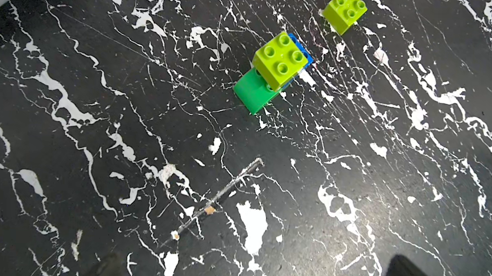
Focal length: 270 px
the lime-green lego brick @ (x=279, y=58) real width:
1.4 inches.
